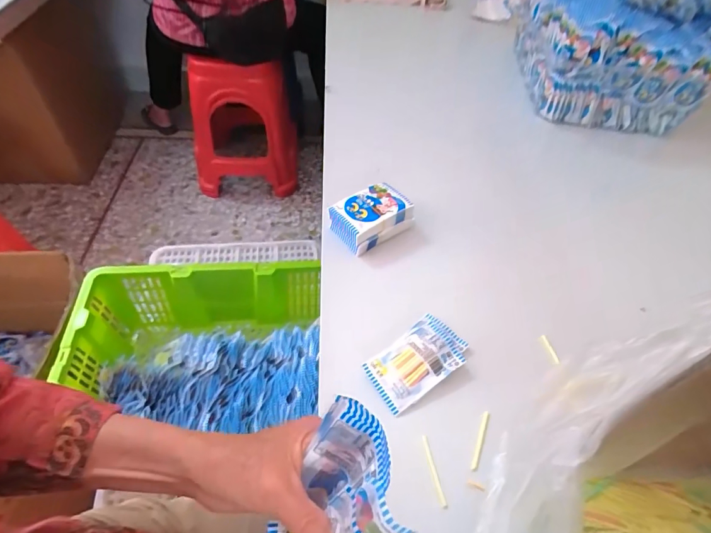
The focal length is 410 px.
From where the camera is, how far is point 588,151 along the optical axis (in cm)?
90.4

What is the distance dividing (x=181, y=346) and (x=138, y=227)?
82.0cm

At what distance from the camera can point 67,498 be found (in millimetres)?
465

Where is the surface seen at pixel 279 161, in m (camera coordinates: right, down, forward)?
(-0.265, -0.366, 1.442)

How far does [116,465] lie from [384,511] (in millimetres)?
200

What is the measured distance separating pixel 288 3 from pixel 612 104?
2.943 ft

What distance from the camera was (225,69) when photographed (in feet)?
3.80

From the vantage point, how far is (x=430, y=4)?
1.22 m

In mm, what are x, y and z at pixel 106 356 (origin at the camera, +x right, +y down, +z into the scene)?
(-441, 159, 733)

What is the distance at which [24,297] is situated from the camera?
0.87 m

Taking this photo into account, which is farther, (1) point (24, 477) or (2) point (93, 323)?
(2) point (93, 323)

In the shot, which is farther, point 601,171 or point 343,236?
point 601,171

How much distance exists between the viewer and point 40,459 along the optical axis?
0.29 m

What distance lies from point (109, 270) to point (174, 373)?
0.22m

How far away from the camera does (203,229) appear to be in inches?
55.84

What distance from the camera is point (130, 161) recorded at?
1657 millimetres

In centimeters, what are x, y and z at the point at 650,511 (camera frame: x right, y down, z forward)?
(26.0, 21.7, 36.5)

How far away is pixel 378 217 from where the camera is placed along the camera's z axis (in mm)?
574

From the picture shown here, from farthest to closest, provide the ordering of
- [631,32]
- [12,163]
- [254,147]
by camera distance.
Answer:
[254,147] > [12,163] > [631,32]

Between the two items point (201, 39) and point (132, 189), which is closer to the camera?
point (201, 39)

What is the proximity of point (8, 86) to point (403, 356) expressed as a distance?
1.40 m

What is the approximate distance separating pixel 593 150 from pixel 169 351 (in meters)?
0.98

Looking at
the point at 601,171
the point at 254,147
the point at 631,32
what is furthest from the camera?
the point at 254,147
